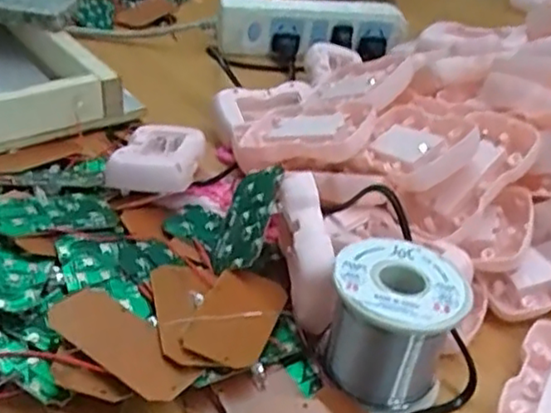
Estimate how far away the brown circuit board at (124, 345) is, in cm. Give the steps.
Edge pixels: (62, 299), (184, 390)
True span ~ 7.1 cm
Apparent span = sqrt((184 - 62)**2 + (390 - 299)**2) = 152 px
Focal length ~ 670 px
Distance from the camera = focal length * true span / apparent span = 670 * 7.1 / 152 = 31.3 cm
